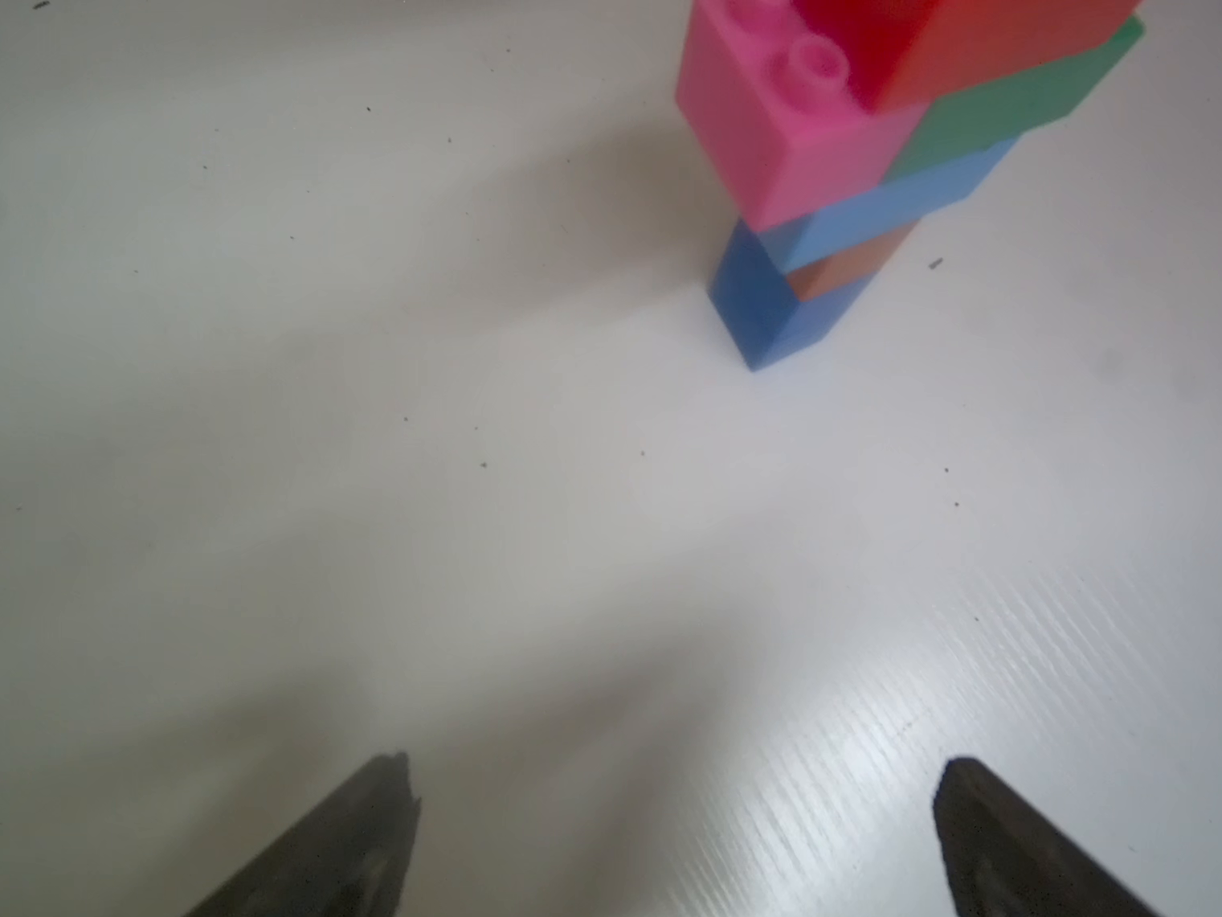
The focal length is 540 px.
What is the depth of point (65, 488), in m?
0.130
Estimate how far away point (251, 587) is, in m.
0.132
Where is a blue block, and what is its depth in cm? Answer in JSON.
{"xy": [905, 198], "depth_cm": 11.4}
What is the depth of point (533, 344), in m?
0.163
